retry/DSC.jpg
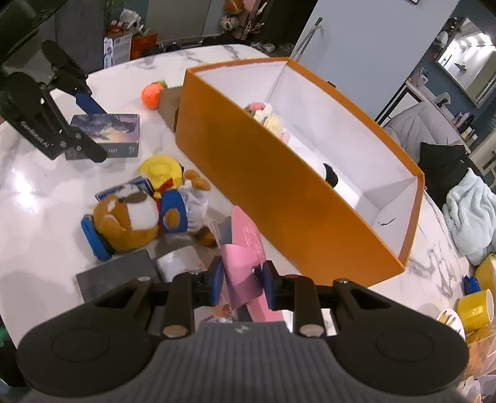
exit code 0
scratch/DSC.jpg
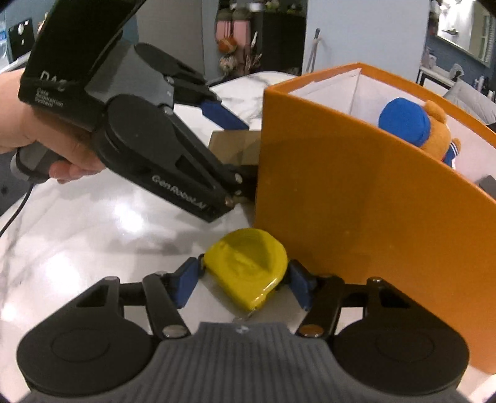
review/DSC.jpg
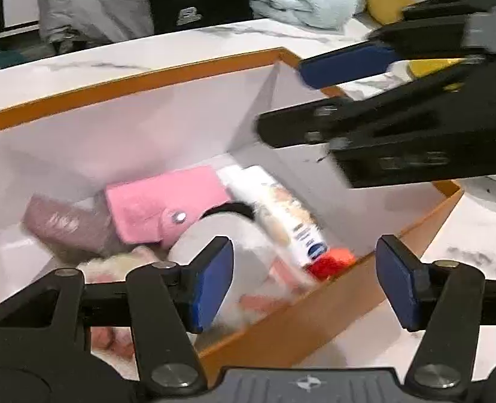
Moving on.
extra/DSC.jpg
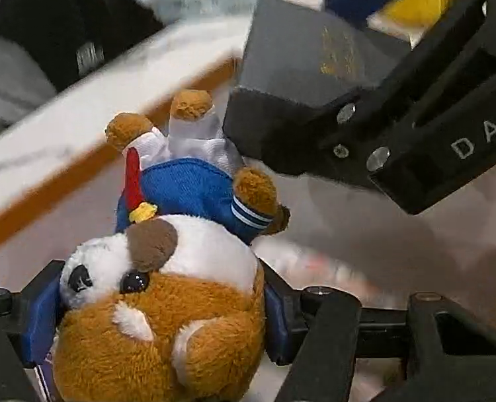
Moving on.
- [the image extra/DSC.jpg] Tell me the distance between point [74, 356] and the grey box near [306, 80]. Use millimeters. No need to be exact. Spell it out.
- one hundred seventeen millimetres
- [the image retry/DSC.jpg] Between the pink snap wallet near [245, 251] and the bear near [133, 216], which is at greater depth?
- the bear
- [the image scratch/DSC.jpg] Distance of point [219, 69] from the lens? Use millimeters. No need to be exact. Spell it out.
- two thousand four hundred four millimetres
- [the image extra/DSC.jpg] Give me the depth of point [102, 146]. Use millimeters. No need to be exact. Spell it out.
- two hundred thirty-two millimetres
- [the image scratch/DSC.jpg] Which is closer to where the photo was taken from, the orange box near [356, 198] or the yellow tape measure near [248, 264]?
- the orange box
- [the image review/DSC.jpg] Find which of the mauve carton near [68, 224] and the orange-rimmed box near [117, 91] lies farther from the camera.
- the orange-rimmed box
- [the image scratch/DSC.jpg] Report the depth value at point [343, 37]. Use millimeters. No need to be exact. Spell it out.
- one thousand two hundred fifty-nine millimetres
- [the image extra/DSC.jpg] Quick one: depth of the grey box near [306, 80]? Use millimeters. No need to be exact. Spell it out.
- one hundred sixty-nine millimetres
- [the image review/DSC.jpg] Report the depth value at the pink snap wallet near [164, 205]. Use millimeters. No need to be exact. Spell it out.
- three hundred sixty-seven millimetres
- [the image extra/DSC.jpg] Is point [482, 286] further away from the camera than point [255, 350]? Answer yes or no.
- yes
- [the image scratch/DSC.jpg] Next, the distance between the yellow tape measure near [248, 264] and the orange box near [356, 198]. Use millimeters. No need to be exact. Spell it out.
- seventy-one millimetres
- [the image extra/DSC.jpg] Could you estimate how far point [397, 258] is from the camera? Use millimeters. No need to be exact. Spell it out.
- two hundred eighty-two millimetres
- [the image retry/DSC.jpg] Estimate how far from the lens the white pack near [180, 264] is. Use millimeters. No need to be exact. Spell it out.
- one hundred ninety-six millimetres
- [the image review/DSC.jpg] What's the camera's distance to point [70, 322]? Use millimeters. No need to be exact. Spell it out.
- seventy-nine millimetres
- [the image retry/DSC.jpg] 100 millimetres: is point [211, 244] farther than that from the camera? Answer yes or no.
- yes
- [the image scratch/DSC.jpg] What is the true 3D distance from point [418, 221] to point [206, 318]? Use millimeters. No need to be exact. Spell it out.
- one hundred thirty-eight millimetres
